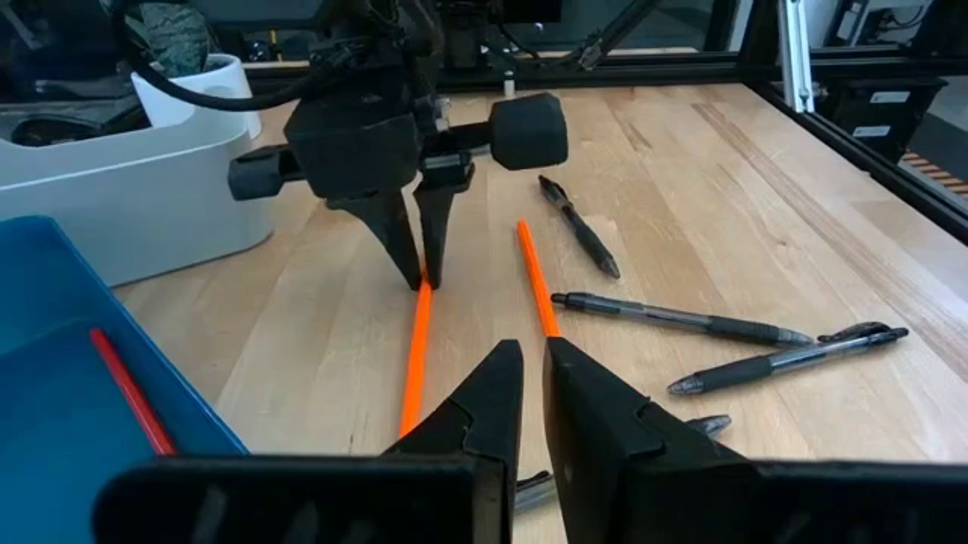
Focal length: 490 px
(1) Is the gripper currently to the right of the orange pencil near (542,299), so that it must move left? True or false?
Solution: false
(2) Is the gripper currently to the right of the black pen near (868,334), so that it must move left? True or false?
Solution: false
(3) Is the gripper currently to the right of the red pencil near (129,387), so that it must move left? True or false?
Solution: true
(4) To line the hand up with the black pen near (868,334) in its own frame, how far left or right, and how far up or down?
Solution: 19.1 centimetres right / 6.1 centimetres down
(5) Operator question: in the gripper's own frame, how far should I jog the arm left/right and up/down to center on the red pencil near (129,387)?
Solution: 19.0 centimetres left / 8.0 centimetres down
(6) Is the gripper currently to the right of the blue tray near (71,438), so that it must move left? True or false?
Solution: true
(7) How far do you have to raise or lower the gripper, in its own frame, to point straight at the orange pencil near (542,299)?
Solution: 5.7 centimetres down
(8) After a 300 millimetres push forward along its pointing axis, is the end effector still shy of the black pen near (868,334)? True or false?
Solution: false
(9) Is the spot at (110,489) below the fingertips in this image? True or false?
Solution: true
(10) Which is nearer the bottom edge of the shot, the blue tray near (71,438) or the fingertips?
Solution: the blue tray near (71,438)
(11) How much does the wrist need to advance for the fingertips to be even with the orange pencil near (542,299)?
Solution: 17.3 centimetres
